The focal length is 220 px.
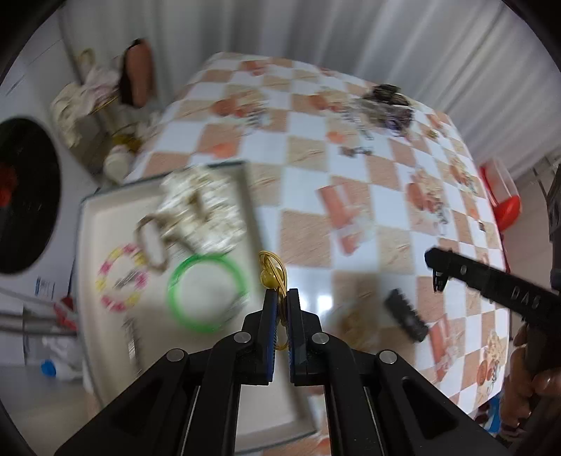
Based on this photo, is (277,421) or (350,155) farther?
(350,155)

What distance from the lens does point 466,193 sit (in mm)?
353

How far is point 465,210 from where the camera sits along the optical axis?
1.082ft

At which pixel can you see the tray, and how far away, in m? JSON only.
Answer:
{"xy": [105, 210], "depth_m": 0.205}

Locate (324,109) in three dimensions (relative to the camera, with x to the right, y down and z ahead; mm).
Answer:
(77, -240, 345)

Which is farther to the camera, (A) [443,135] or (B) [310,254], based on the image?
(A) [443,135]

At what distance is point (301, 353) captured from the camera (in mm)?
73

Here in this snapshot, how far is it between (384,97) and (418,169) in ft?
0.590

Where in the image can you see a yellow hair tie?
(272, 274)

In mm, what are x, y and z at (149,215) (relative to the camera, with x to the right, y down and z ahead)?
(-150, -27, 211)

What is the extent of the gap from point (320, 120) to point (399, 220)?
211 mm

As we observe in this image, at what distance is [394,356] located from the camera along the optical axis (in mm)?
65

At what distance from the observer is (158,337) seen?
17.5 centimetres

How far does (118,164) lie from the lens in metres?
0.611

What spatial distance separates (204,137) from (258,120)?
9.1 centimetres

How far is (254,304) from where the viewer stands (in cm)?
20.8

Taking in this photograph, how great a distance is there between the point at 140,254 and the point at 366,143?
374mm

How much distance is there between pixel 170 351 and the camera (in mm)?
66

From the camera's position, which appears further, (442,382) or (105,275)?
(442,382)
